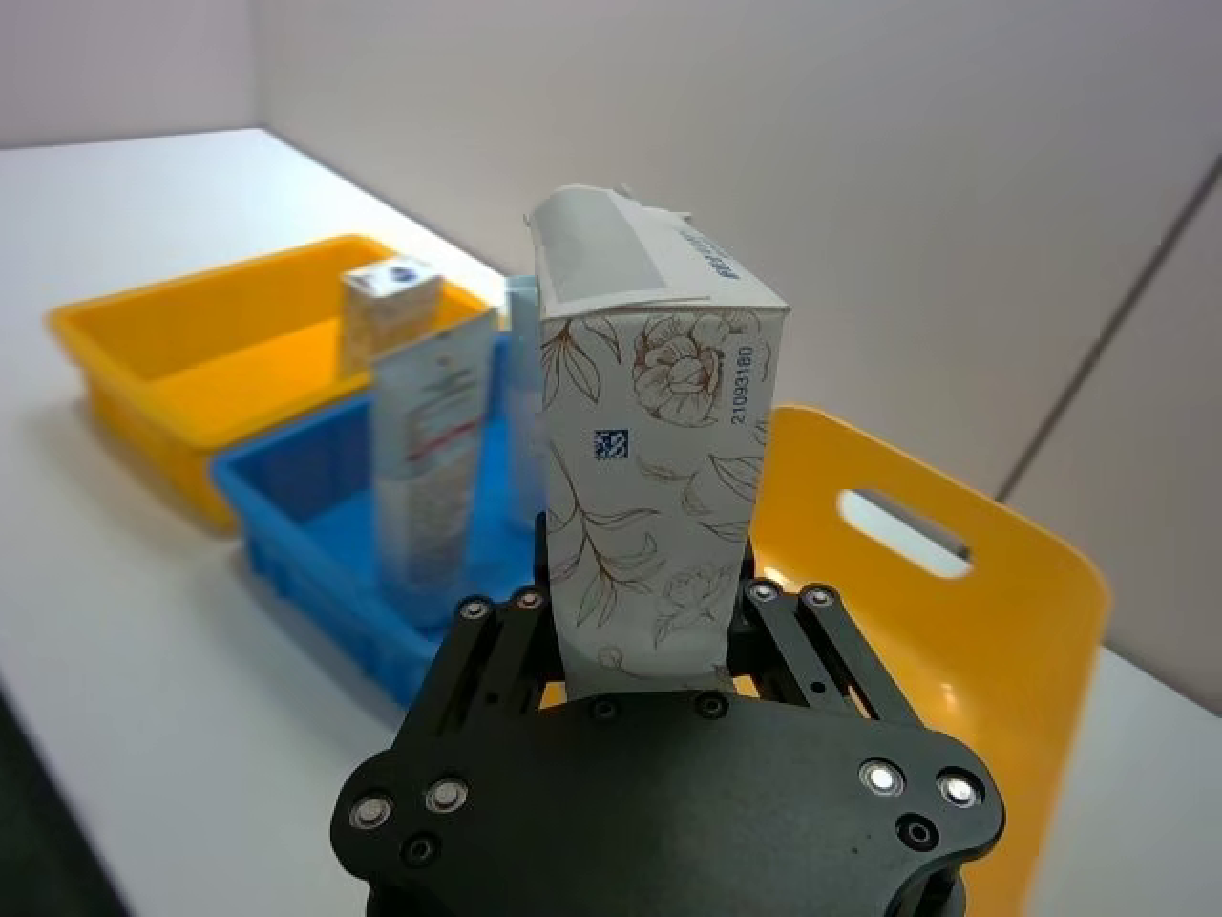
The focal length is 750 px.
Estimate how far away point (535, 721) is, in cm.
11.6
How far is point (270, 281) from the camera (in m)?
0.568
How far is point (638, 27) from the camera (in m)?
0.530
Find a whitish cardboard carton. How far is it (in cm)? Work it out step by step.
Pixel: (642, 478)
Edges: (541, 442), (766, 437)
Apparent size = √((766 - 541)² + (442 - 437)²) = 225 px
True size ≈ 3.5 cm
Distance = focal length × true size / apparent size = 750 × 3.5 / 225 = 11.7 cm
